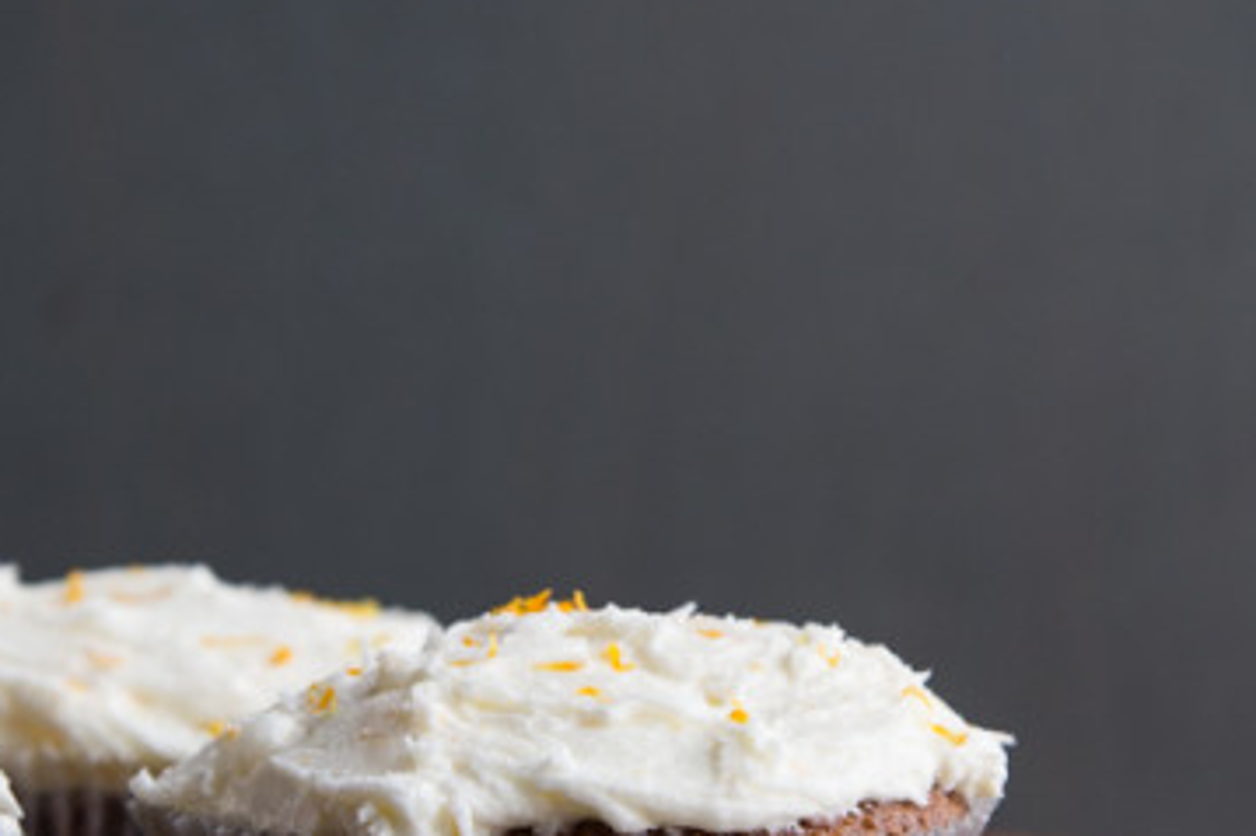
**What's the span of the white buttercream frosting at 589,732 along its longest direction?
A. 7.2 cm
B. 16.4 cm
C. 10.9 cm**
A

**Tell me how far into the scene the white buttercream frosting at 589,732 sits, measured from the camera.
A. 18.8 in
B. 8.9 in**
A

